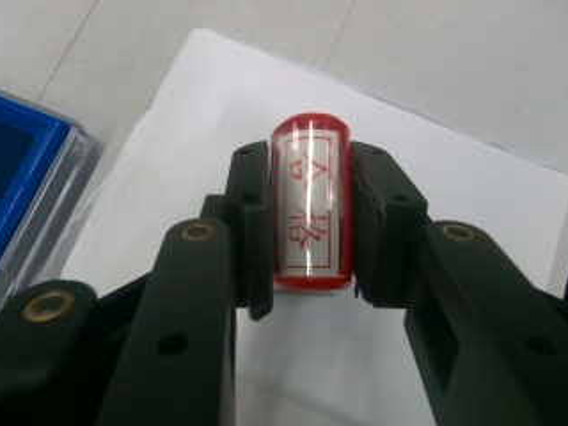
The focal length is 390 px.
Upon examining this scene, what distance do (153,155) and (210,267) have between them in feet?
0.257

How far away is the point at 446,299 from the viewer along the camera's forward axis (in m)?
0.069

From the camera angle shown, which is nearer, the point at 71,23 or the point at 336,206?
the point at 336,206

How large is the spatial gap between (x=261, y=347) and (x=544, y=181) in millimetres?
118

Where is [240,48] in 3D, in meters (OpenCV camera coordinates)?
(-0.016, -0.062, 0.144)

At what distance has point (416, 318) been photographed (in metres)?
0.085

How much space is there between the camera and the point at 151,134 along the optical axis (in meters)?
0.136

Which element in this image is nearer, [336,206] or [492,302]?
[492,302]

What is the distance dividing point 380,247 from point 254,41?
10.1 centimetres

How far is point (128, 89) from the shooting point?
0.140 metres

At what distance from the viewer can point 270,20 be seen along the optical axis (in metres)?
0.149

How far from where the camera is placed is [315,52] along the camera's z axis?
0.483 ft

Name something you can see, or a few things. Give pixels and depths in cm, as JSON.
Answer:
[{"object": "red stamp", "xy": [309, 208], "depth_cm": 10.2}]

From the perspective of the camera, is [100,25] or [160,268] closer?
[160,268]

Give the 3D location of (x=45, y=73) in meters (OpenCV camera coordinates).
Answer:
(-0.088, -0.051, 0.139)

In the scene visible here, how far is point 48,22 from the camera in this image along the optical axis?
0.469ft

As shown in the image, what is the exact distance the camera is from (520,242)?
13.7cm

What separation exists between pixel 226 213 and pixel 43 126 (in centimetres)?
7.7
